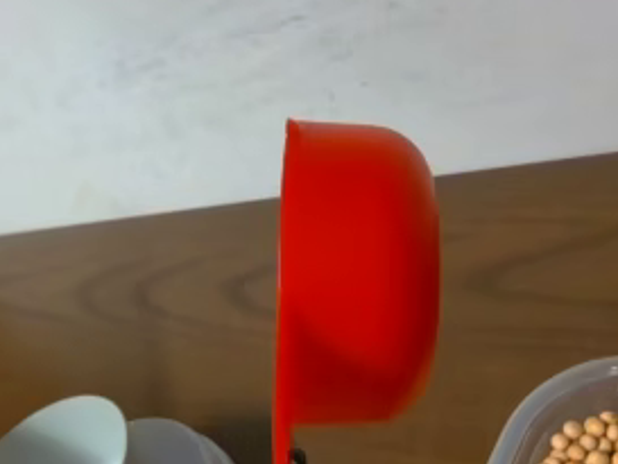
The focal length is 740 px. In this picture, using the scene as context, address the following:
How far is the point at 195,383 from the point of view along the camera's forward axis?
483mm

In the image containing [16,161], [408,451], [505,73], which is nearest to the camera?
[408,451]

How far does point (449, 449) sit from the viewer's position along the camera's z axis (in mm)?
348

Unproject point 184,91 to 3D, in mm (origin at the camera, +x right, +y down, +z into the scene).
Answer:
(-99, -109, 584)

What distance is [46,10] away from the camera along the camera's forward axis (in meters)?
0.591

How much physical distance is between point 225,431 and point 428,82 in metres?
0.252

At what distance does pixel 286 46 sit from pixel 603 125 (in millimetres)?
209

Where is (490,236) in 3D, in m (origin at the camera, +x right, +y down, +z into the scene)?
(0.109, 0.004, 0.454)

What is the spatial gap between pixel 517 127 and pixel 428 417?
0.668 ft

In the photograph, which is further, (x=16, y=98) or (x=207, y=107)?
(x=16, y=98)

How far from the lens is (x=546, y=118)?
1.510 ft

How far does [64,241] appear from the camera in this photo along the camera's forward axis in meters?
0.794

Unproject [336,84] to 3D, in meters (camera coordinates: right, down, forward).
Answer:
(0.018, -0.099, 0.513)

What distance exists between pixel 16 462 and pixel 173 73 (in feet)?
1.049

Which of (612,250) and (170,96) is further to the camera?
(170,96)

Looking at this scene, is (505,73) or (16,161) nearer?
(505,73)

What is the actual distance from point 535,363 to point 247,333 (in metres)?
0.204

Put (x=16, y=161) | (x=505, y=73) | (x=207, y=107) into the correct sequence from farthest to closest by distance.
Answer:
(x=16, y=161), (x=207, y=107), (x=505, y=73)

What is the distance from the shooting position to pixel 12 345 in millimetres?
663

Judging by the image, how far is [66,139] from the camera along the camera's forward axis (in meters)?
0.702

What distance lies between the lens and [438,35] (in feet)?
1.488

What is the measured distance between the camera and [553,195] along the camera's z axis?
455 millimetres

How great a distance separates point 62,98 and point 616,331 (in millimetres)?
507
